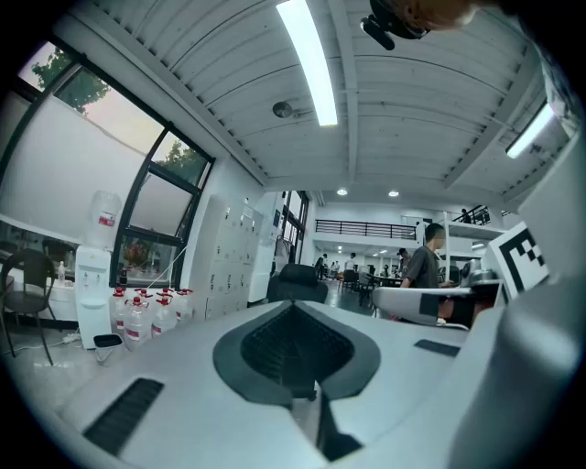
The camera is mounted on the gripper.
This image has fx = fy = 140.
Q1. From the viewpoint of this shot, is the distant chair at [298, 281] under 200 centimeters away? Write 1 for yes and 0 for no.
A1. 1

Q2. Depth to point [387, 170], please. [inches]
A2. Roughly 80.9 inches

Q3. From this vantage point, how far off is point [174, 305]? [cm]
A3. Roughly 120.7 centimeters

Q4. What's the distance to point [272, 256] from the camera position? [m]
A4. Roughly 2.803 meters

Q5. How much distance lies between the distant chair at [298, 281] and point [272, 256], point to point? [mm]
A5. Roughly 1687 millimeters

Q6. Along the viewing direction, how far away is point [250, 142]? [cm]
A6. Roughly 204.1 centimeters

